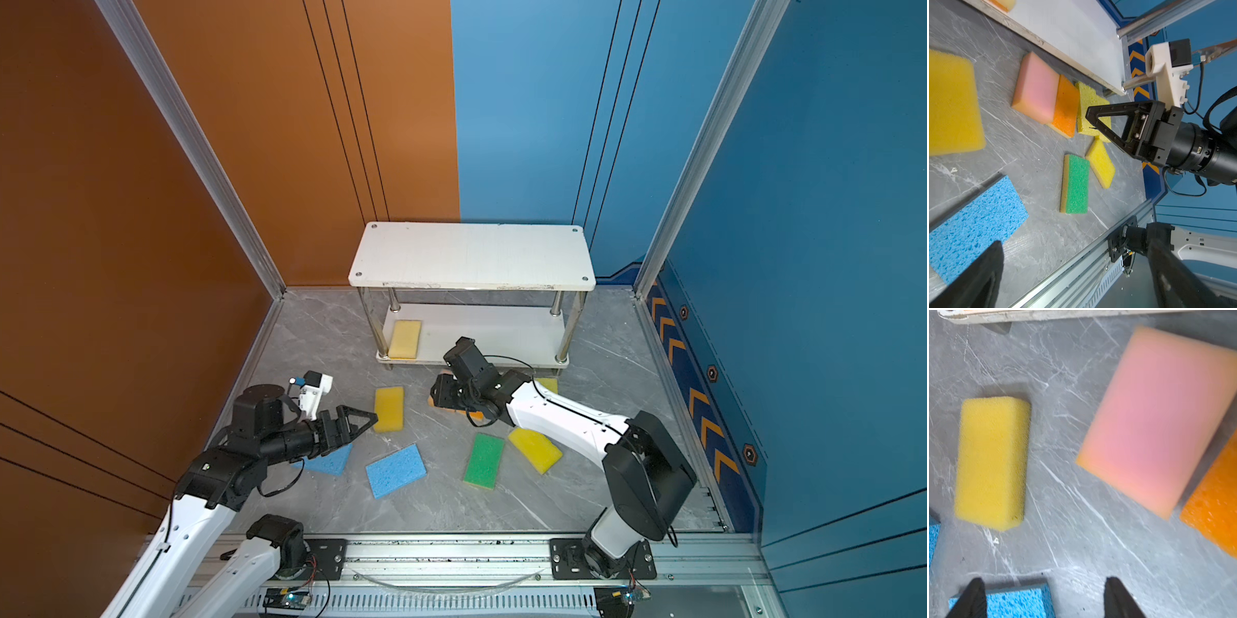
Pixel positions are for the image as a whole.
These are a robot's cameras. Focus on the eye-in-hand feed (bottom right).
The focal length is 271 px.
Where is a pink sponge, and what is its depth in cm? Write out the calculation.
Position in the image: (1164, 420)
Edges: (1109, 385), (1210, 438)
Apparent span = √((1210 − 1109)² + (438 − 385)²) = 114 px
Physical span ≈ 6.9 cm
Depth = focal length × physical span ÷ apparent span = 271 × 6.9 ÷ 114 = 16.4 cm
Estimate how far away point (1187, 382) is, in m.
0.162
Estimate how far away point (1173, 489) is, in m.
0.163
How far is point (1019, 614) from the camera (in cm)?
23.5
